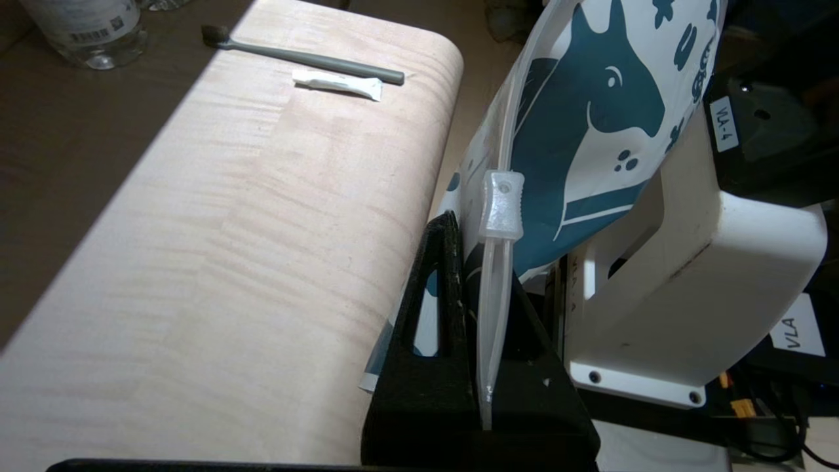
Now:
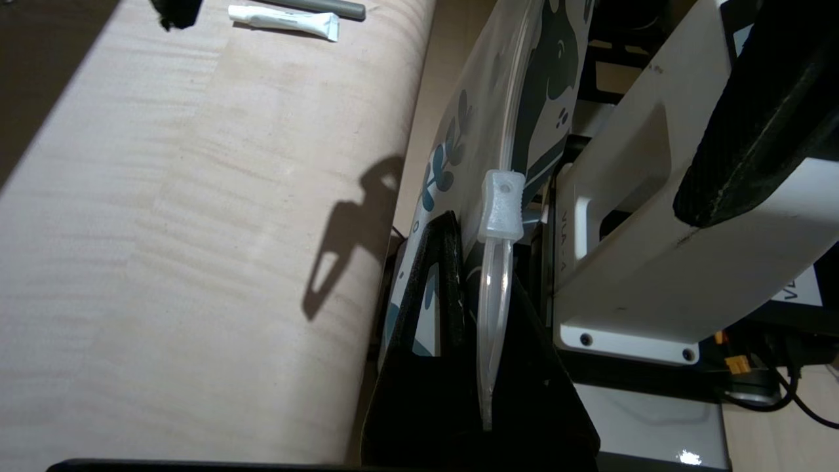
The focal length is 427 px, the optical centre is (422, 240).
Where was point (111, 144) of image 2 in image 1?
[191, 176]
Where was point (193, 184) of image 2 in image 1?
[255, 211]
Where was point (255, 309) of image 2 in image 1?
[300, 316]
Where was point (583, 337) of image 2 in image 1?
[592, 374]
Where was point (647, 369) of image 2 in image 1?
[655, 408]
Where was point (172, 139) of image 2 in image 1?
[241, 174]
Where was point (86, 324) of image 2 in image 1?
[162, 320]
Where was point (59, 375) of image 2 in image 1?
[137, 361]
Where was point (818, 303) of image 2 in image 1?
[821, 353]
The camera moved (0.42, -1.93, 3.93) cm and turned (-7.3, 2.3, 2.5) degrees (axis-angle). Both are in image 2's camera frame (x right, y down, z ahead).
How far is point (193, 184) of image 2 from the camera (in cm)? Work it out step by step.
In image 1: (255, 211)
Lens distortion: small
Without the rotation = (255, 211) rotated by (7.3, -2.3, -2.5) degrees = (230, 163)
Shift in x = 230 - 193 = 37 px
Pixels from centre = 230 - 422 = -192 px
Depth = (focal length * move right - pixels from centre * move ahead) / shift = (427 * 0.42 - (-192) * 3.93) / 37 = (179.34 - (-754.56)) / 37 = 933.9 / 37 = 25.2 cm
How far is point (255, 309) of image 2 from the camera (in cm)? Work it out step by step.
In image 1: (300, 316)
Lens distortion: small
Without the rotation = (300, 316) rotated by (7.3, -2.3, -2.5) degrees = (285, 267)
Shift in y = 267 - 309 = -42 px
Pixels from centre = 267 - 240 = 27 px
Depth = (focal length * move down - pixels from centre * move ahead) / shift = (427 * (-1.93) - 27 * 3.93) / (-42) = (-824.11 - 106.11) / (-42) = -930.22 / (-42) = 22.1 cm
